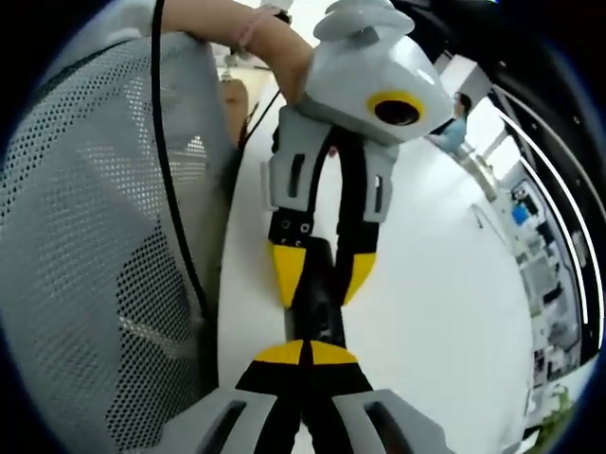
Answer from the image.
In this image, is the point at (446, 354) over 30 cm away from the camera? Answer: no
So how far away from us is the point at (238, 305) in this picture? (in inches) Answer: That's 5.1 in.
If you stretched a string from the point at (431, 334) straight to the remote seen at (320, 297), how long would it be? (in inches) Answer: Somewhere around 5.9 in.
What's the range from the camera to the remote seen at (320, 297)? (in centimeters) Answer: Approximately 14.2 cm.
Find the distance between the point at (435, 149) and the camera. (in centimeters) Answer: Somewhere near 63.2 cm.
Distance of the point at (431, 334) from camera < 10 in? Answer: yes
